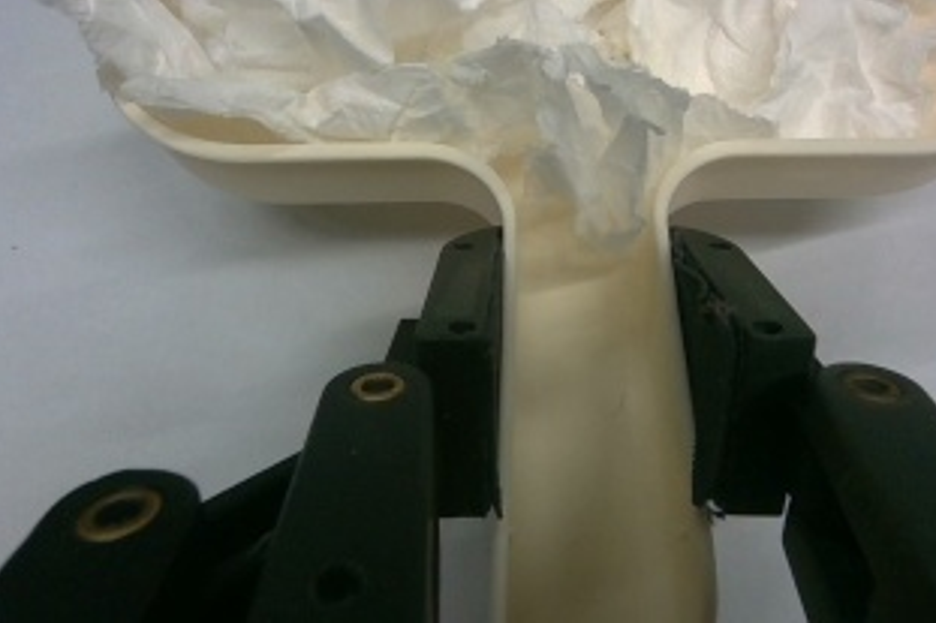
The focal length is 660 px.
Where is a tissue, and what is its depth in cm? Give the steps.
Position in the image: (513, 7)
Edge pixels: (100, 72), (922, 72)
Apparent size = 922 - 100 = 822 px
Real size ≈ 13.8 cm
Distance = focal length · real size / apparent size = 660 · 13.8 / 822 = 11.1 cm
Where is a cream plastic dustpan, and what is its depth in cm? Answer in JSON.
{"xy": [606, 558], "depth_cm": 8.0}
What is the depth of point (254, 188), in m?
0.104
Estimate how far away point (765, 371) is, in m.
0.069
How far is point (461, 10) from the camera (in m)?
0.113
